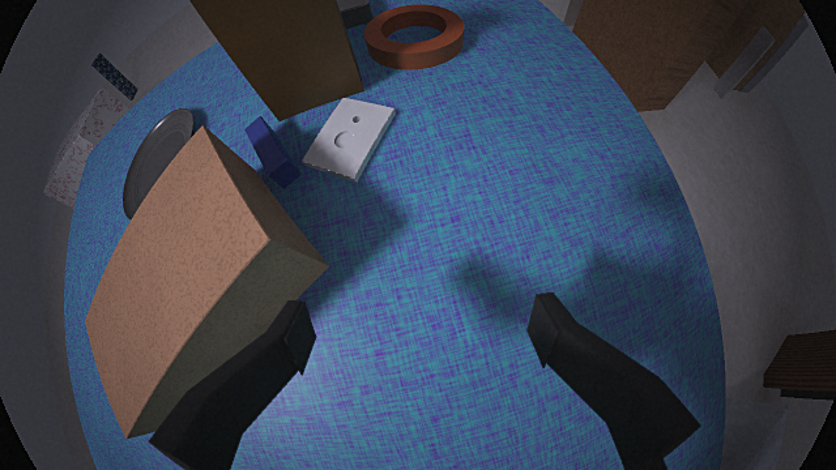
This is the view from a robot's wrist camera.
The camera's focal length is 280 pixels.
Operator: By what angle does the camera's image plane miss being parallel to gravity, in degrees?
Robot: 74 degrees
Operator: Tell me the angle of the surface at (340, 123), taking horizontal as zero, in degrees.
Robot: 0 degrees
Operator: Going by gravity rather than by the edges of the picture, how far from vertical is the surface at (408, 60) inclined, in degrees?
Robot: 0 degrees
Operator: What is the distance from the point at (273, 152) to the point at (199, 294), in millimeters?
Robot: 139 mm
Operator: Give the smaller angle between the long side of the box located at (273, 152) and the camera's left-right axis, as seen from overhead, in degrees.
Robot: 51 degrees
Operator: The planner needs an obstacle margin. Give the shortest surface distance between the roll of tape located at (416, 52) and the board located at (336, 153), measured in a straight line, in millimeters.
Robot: 61 mm
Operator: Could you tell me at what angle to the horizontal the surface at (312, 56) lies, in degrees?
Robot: 90 degrees
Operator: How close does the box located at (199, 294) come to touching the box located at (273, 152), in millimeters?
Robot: 12 mm
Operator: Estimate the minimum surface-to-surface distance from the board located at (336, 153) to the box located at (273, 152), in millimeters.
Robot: 7 mm
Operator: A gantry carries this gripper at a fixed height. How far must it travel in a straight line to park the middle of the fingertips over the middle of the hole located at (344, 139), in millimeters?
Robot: 168 mm
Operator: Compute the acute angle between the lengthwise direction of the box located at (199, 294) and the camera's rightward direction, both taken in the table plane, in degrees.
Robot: 45 degrees
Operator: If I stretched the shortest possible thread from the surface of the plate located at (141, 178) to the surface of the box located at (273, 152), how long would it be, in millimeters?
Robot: 110 mm
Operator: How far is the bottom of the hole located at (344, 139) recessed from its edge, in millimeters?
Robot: 3 mm
